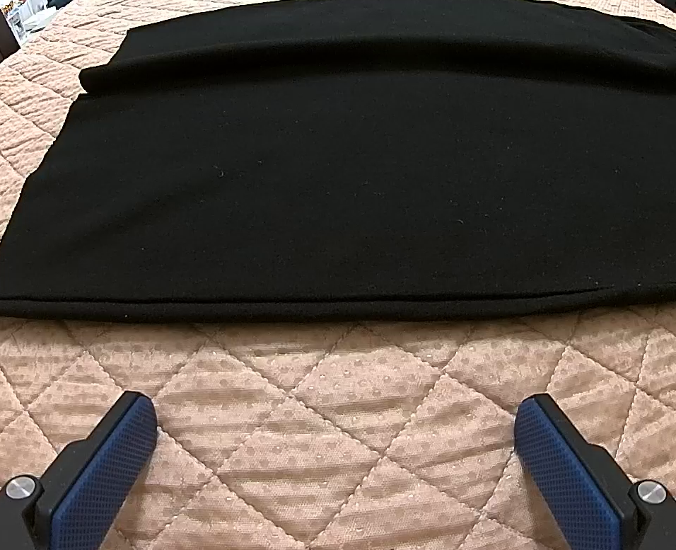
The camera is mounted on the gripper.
Quick one: depth of the quilted table @ column 339, row 456? No need to be exact. If something is missing from the image, reply "absent".
Answer:
roughly 107 mm
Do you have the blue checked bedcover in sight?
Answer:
no
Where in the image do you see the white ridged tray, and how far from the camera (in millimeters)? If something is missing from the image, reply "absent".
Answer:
absent
The black pants @ column 382, row 165 — depth? No need to be exact. If something is missing from the image, reply "absent".
Answer:
roughly 172 mm
